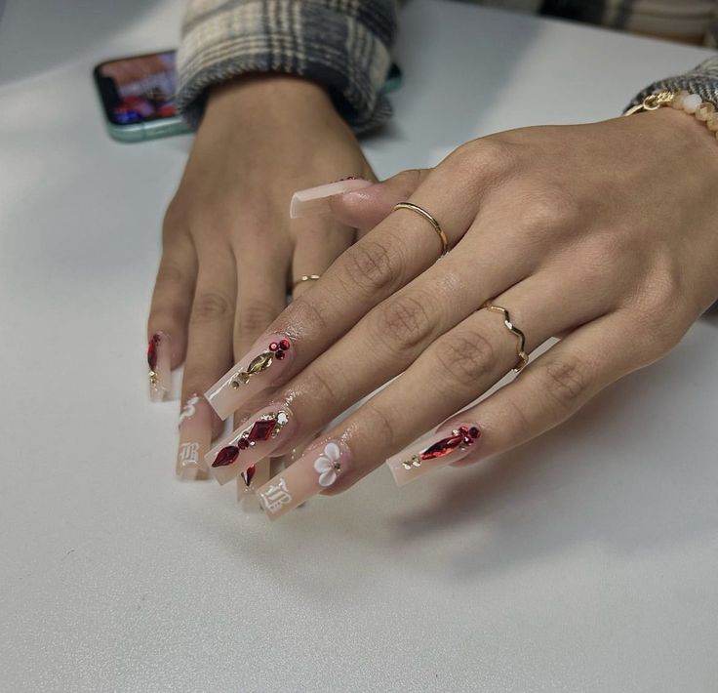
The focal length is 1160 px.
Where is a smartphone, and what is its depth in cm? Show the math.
Position in the image: (139, 97)
Endpoints: (125, 58), (155, 138)
Size in pixels = √((155 - 125)² + (138 - 58)²) = 85 px
Physical size ≈ 3.5 cm
Distance from the camera = focal length · physical size / size in pixels = 1160 · 3.5 / 85 = 47.8 cm
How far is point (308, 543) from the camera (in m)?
0.328
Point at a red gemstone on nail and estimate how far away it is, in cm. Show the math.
Position in the image: (442, 447)
Endpoints: (420, 457), (462, 437)
Size in pixels = √((462 - 420)² + (457 - 437)²) = 47 px
Physical size ≈ 1.3 cm
Distance from the camera = focal length · physical size / size in pixels = 1160 · 1.3 / 47 = 32.1 cm
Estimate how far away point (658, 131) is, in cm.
36.7
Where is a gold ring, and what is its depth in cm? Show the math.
Position in the image: (513, 332)
Endpoints: (490, 301), (526, 363)
Size in pixels = √((526 - 490)² + (363 - 301)²) = 72 px
Physical size ≈ 2.0 cm
Distance from the camera = focal length · physical size / size in pixels = 1160 · 2.0 / 72 = 32.2 cm
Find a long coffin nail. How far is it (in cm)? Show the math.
Position in the image: (434, 452)
Endpoints: (391, 472), (480, 430)
Size in pixels = √((480 - 391)² + (472 - 430)²) = 98 px
Physical size ≈ 2.7 cm
Distance from the camera = focal length · physical size / size in pixels = 1160 · 2.7 / 98 = 32.0 cm
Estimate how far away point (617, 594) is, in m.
0.319
